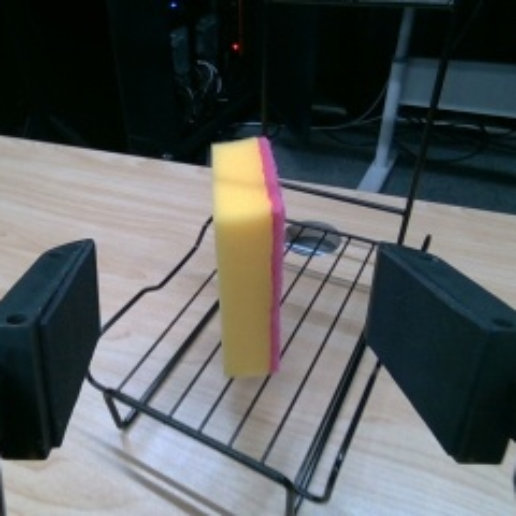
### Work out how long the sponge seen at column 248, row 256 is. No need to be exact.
124 millimeters

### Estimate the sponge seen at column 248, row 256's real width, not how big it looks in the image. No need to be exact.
28 millimeters

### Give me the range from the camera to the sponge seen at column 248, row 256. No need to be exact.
201 millimeters

